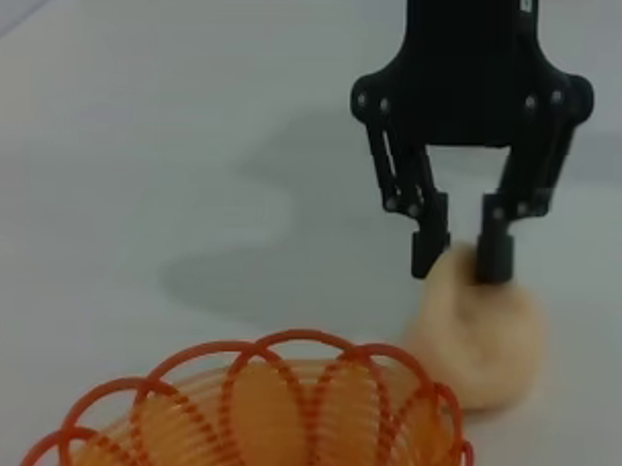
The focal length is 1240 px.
Query: Depth order question: does the spot at (64, 332) come after the pastry at (483, 336) going away from the camera?
Result: yes
Query: Depth order question: does the spot at (602, 172) come after the spot at (485, 330) going away from the camera?
Result: yes
Query: Depth order question: does the spot at (524, 460) come after the spot at (350, 129) going away from the camera?
Result: no
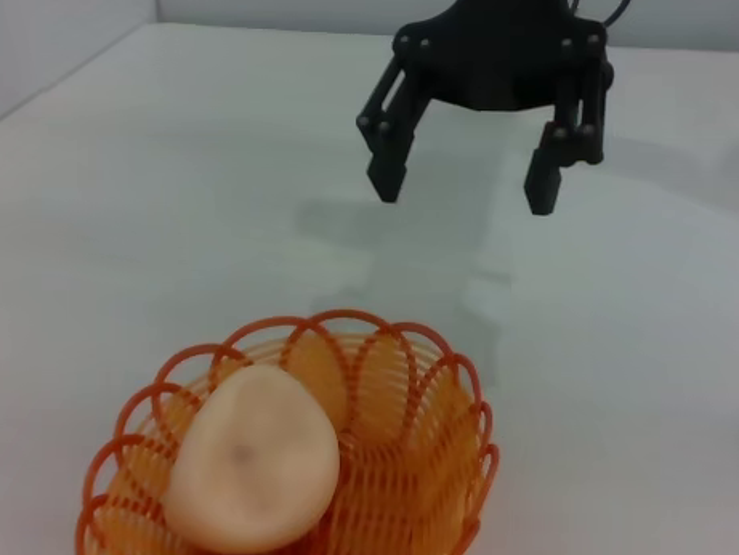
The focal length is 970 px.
Query: Depth order question: does the basket at (395, 530) come after the spot at (323, 239) going away from the camera?
Result: no
Query: Depth order question: does the spot at (733, 180) come after the spot at (69, 254) going away from the camera?
Result: yes
Query: Depth order question: does the spot at (138, 122) come after the spot at (305, 379) going away from the camera?
Result: yes
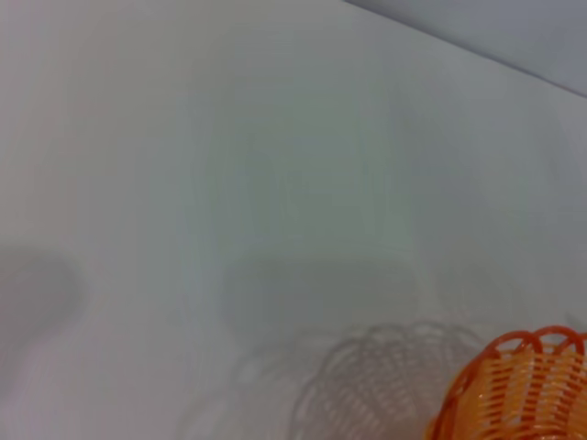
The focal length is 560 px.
Query: Depth order question: does the spot at (46, 296) come after the spot at (339, 331) going away from the camera?
Result: no
Query: Depth order question: does the spot at (518, 170) come after the spot at (308, 206) going away from the camera?
Result: yes
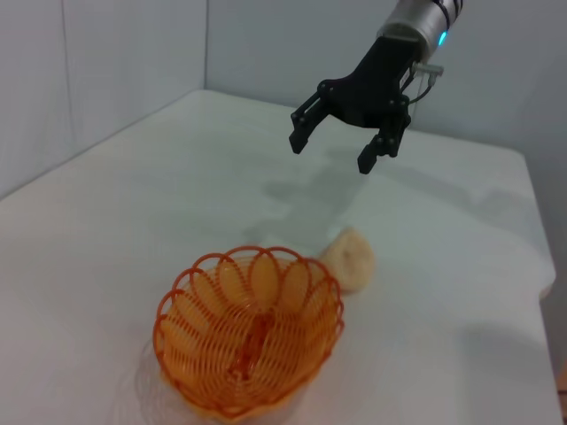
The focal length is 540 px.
Query: Depth order question: does the basket at (251, 341) come after the spot at (310, 86) going away from the camera?
Result: no
Query: Depth order question: does the pastry at (348, 259) come after the spot at (223, 355) going away from the camera?
Result: yes
